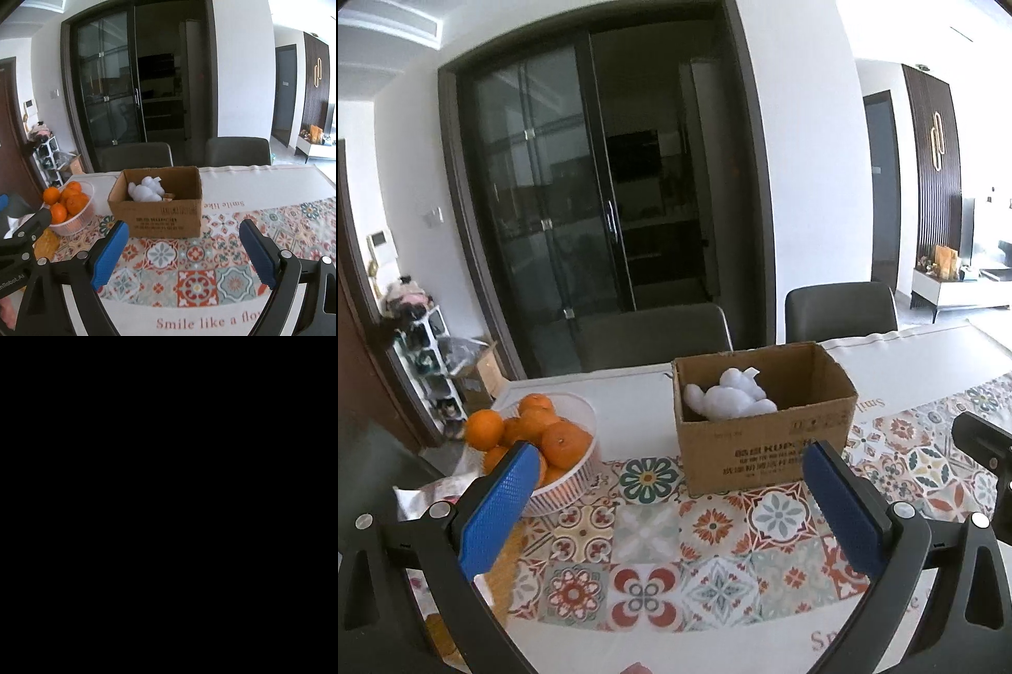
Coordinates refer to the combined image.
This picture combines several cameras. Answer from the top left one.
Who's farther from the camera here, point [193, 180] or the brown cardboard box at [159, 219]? point [193, 180]
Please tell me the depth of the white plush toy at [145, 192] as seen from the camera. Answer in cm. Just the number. 42.4
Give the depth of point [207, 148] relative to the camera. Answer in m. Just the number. 0.758
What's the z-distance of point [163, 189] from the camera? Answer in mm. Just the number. 502
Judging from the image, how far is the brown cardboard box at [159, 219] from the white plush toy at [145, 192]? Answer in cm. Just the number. 8.8
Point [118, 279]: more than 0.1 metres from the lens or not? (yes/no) yes
